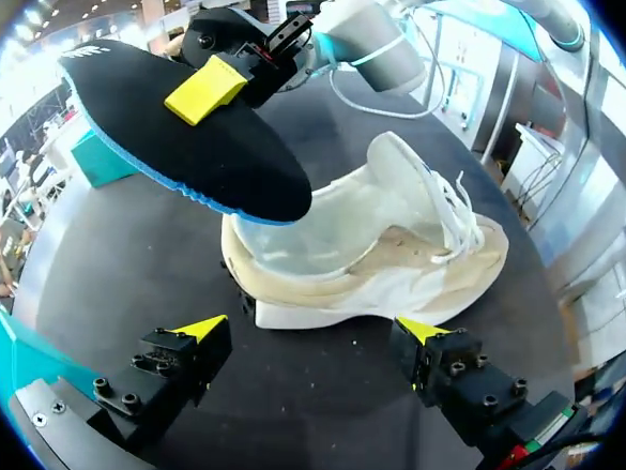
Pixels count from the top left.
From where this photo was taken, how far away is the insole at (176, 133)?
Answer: The insole at (176, 133) sits about 75 millimeters away.
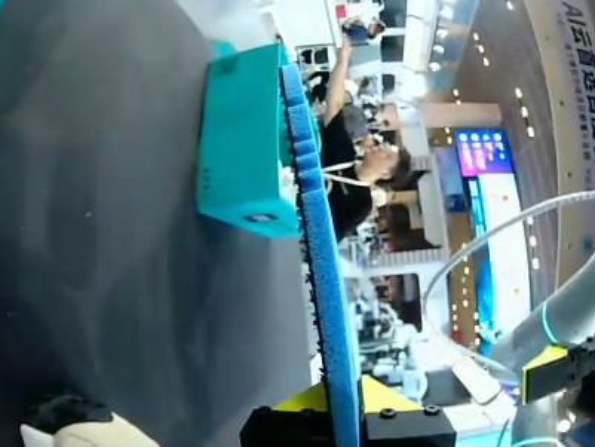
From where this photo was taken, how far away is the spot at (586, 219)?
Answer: The spot at (586, 219) sits about 3575 millimeters away.
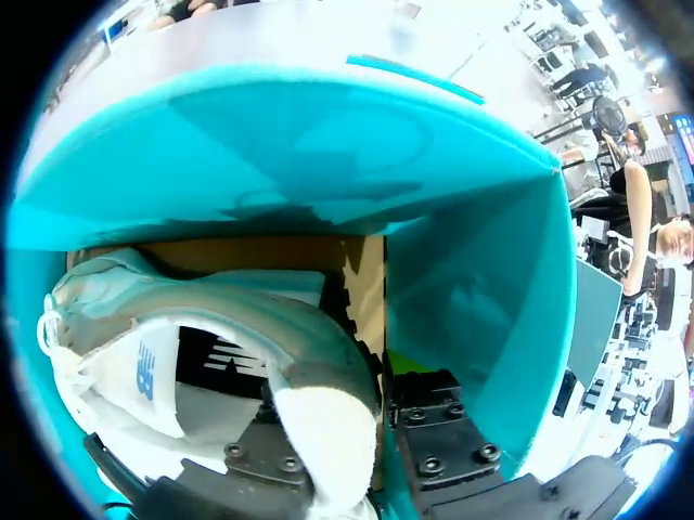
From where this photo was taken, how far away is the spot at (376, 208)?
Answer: The spot at (376, 208) sits about 100 millimeters away.
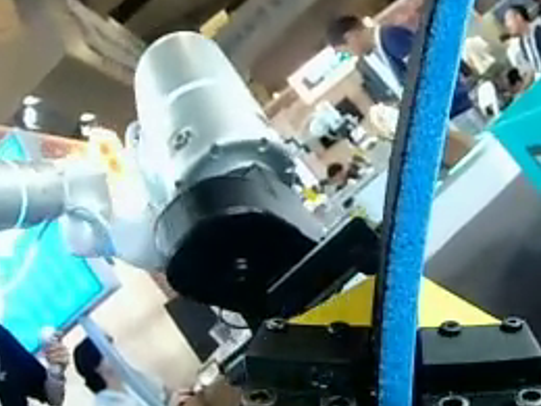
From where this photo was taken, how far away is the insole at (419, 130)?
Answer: The insole at (419, 130) sits about 59 millimeters away.
